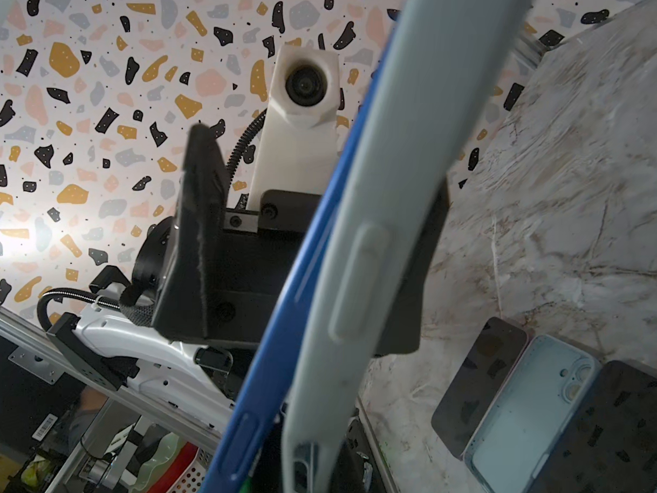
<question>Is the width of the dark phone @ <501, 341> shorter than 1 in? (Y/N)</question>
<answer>N</answer>
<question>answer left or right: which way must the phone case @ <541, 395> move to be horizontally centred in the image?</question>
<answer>left</answer>
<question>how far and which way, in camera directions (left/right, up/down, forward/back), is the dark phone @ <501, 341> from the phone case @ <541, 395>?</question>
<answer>0.0 in left, 1.1 in up, 2.7 in forward</answer>
